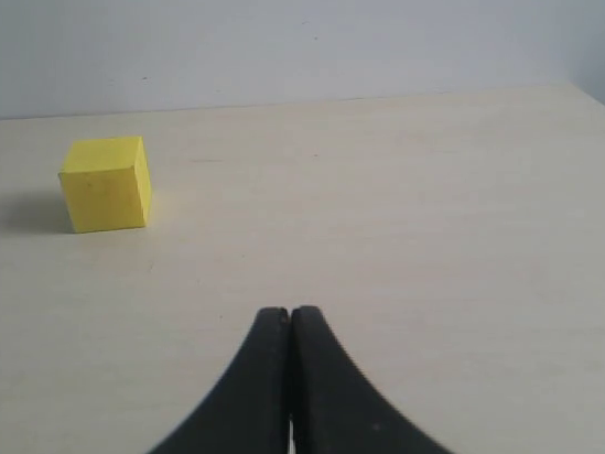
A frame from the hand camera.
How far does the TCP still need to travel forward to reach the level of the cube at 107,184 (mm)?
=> 297 mm in the pointing direction.
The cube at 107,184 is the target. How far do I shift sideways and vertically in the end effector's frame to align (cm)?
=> You'd move 13.3 cm to the left and 6.4 cm down.
